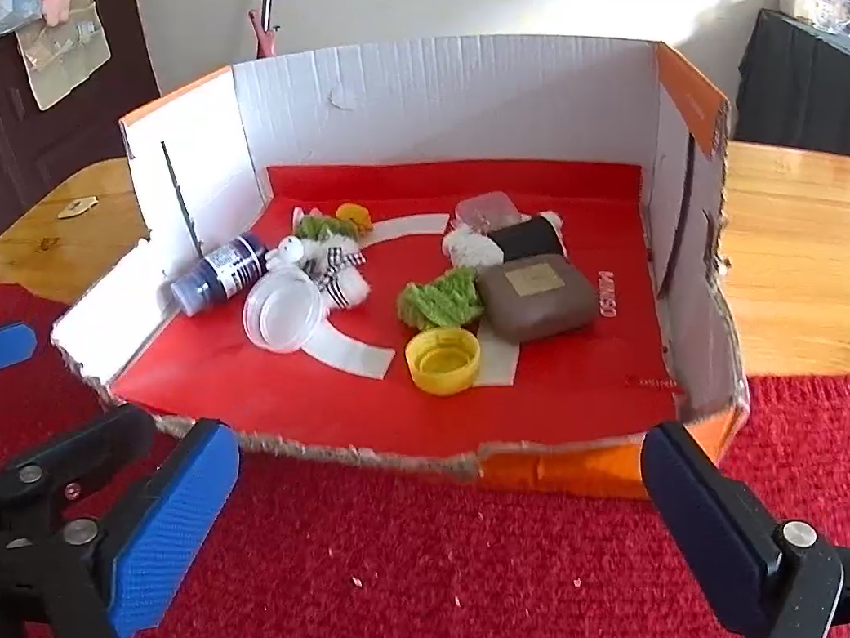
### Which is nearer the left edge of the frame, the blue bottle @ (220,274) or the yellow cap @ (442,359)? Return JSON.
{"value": "the blue bottle"}

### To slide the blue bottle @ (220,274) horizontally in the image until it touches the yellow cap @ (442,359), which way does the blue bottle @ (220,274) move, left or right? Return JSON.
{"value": "right"}

